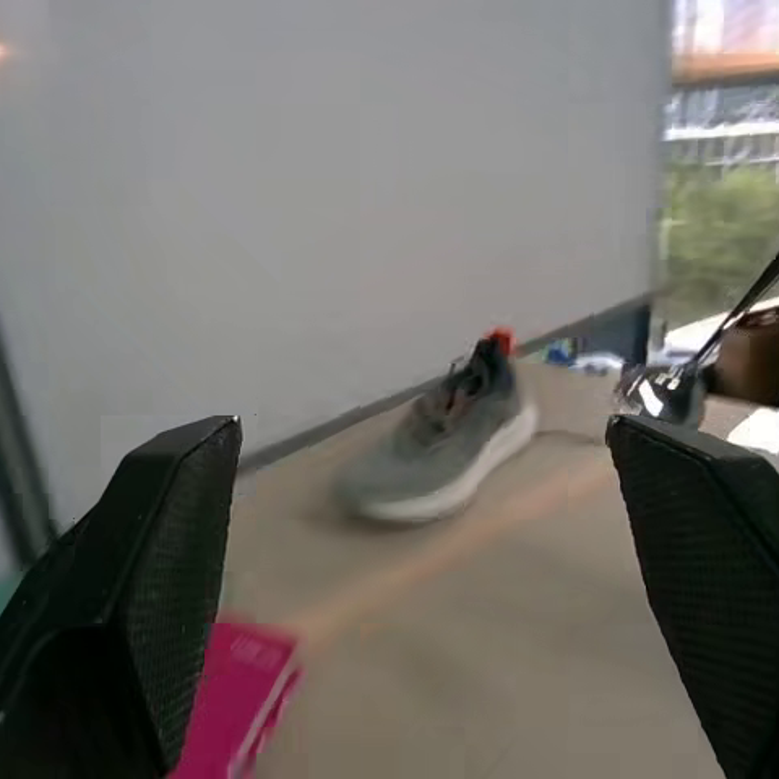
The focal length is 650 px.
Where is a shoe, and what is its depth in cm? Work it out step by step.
Location: (438, 443)
Opposite edges: (414, 404), (484, 479)
Size in the image = sqrt((484 - 414)^2 + (479 - 404)^2) = 103 px
Real size: about 9.9 cm
Distance = focal length * real size / size in the image = 650 * 9.9 / 103 = 62.5 cm
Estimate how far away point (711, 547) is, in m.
0.074
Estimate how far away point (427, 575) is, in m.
0.507
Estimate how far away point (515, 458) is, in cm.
66.8
